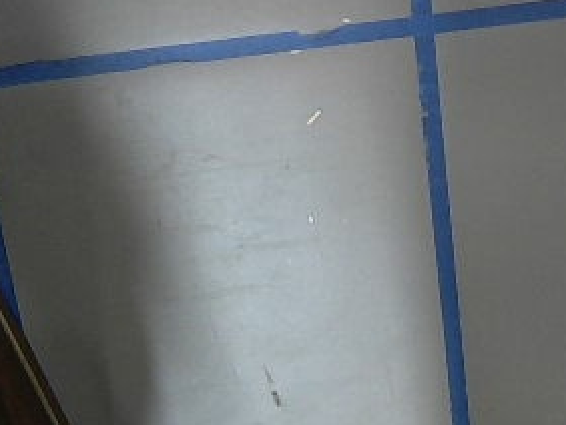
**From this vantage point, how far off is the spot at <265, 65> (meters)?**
The z-distance from the camera to the spot at <265, 65> is 0.485 meters.

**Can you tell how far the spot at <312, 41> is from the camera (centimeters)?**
The distance from the camera to the spot at <312, 41> is 48.1 centimeters.

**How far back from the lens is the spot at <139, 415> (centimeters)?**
The depth of the spot at <139, 415> is 52.6 centimeters.

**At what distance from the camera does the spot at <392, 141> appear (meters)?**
The camera sees the spot at <392, 141> at a depth of 0.488 meters.

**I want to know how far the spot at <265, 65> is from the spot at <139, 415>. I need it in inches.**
Straight-line distance, the spot at <265, 65> to the spot at <139, 415>: 8.1 inches.

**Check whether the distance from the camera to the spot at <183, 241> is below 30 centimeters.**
no

